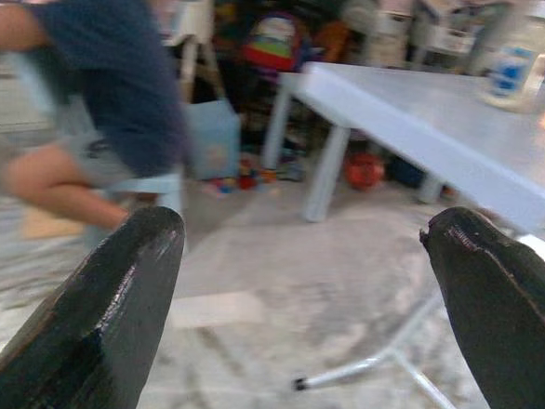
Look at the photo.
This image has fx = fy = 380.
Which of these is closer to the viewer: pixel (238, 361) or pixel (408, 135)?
Pretty sure it's pixel (408, 135).

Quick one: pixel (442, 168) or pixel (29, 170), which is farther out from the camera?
Farther: pixel (29, 170)

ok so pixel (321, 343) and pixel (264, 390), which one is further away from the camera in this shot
Farther: pixel (321, 343)

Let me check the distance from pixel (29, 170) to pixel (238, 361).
Around 70.3 cm, point to point.

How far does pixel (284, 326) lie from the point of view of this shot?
Roughly 108.2 cm from the viewpoint.

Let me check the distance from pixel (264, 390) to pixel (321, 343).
Close to 22.1 cm.

